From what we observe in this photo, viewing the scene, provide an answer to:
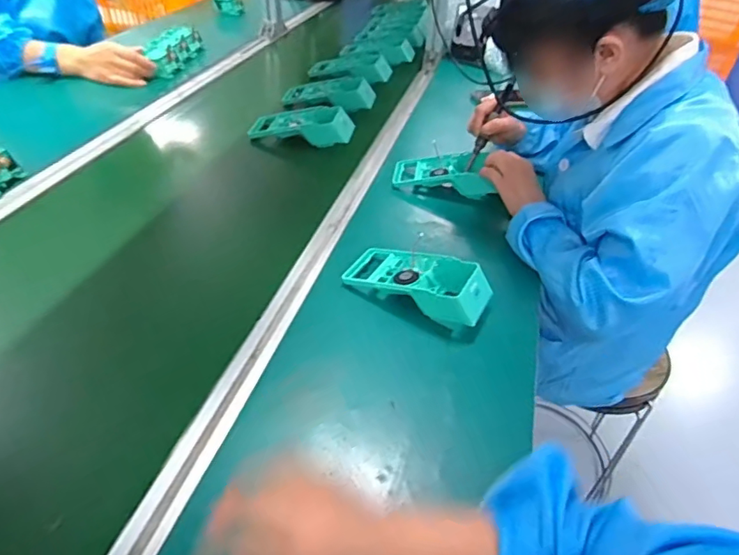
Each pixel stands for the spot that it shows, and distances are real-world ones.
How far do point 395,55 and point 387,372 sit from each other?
0.936m

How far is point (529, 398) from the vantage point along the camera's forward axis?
55.9 cm

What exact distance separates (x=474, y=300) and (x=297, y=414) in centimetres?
24.9

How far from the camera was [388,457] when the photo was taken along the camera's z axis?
49.9cm

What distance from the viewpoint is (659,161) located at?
60.2 centimetres

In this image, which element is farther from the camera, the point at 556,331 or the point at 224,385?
the point at 556,331

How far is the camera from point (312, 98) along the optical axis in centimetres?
109.9

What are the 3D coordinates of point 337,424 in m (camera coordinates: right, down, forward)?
(-0.031, 0.151, 0.532)

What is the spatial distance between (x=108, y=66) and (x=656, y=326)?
111.3 cm

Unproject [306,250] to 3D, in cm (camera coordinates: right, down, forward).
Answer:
(-8.5, -3.7, 73.9)

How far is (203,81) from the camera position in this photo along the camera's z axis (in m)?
1.156

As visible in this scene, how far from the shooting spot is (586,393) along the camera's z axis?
2.851ft

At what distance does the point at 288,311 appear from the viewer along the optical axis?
2.121 feet

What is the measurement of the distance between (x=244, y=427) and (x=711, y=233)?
58.4 centimetres

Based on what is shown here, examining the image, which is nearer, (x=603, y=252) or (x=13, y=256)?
(x=603, y=252)

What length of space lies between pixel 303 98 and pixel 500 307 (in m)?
0.681

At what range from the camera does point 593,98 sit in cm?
67.4

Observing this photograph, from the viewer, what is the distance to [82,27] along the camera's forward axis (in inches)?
50.81

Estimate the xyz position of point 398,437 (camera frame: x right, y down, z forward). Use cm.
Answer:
(3.1, 16.3, 52.0)

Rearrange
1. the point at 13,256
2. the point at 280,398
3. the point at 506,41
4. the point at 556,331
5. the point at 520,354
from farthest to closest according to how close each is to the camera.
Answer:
the point at 13,256, the point at 556,331, the point at 506,41, the point at 520,354, the point at 280,398

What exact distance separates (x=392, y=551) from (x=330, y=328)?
0.309 meters

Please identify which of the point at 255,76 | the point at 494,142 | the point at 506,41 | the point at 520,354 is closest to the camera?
the point at 520,354

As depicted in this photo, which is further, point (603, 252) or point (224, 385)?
point (603, 252)
